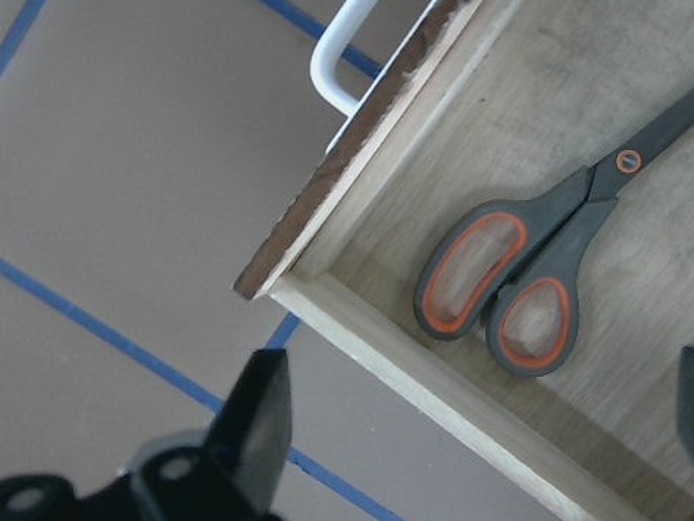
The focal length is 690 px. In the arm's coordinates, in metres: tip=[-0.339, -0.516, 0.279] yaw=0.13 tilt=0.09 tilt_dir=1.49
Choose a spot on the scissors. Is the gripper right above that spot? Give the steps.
Scissors: pixel (503, 267)
Going straight down, the gripper lands at: (462, 238)
Offset right in the picture ≈ 0.018 m
Offset up in the picture ≈ -0.013 m
Picture right, in the arm's axes = (cos(yaw), sin(yaw)) = (cos(0.13), sin(0.13)) = (0.992, 0.130)
Picture up, in the arm's axes = (-sin(yaw), cos(yaw)) = (-0.130, 0.992)
Move = offset right × picture right + offset up × picture up = 0.018 × (0.992, 0.130) + (-0.013) × (-0.130, 0.992) = (0.020, -0.011) m
Target = tip + move = (-0.339, -0.516) + (0.020, -0.011) = (-0.319, -0.527) m
Distance to move = √(0.020² + (-0.011)²) = 0.023 m
Lined up (within 0.02 m)? 0.023 ≥ 0.02, so no
